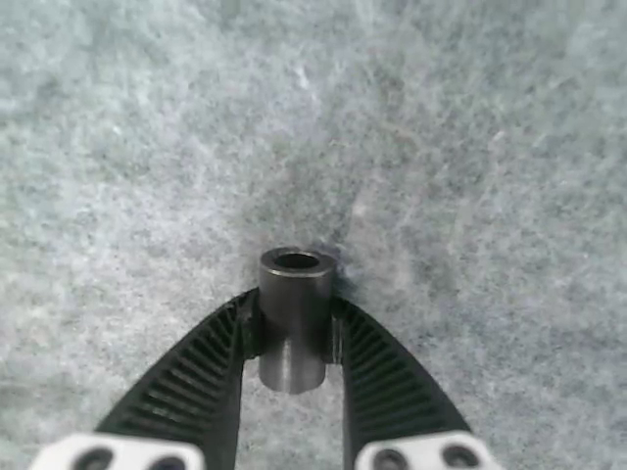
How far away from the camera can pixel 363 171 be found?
0.11 m

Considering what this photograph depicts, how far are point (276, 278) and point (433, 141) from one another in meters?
0.05

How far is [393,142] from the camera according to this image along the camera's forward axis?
0.11 m

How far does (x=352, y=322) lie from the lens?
111 millimetres

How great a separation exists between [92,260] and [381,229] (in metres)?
0.08

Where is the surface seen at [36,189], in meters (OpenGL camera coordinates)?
(-0.073, 0.011, -0.119)

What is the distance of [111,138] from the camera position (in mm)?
114

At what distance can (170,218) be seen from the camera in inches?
4.74

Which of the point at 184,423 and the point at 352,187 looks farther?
the point at 352,187

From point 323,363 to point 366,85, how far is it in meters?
0.07

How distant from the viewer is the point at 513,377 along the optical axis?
0.430 ft

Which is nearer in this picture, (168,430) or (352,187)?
(168,430)

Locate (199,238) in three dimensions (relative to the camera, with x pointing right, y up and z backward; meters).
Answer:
(-0.030, -0.002, -0.122)

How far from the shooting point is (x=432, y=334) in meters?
0.13

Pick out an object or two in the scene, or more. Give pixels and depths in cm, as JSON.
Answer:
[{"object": "upright black sleeve", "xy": [295, 295], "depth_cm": 10.6}]

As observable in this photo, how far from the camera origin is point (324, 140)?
4.40 inches
